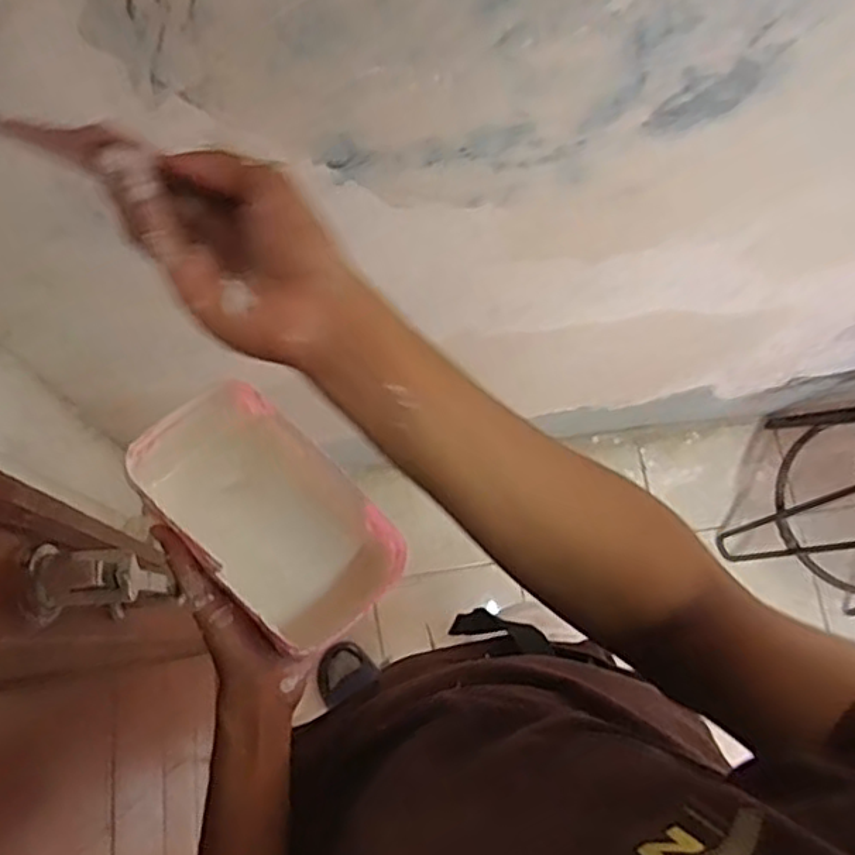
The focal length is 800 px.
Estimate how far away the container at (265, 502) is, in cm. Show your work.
Edges: (172, 412), (364, 615)
Real size: about 19.4 cm
Apparent size = sqrt((364 - 172)^2 + (615 - 412)^2) = 279 px
Depth = focal length * real size / apparent size = 800 * 19.4 / 279 = 55.6 cm
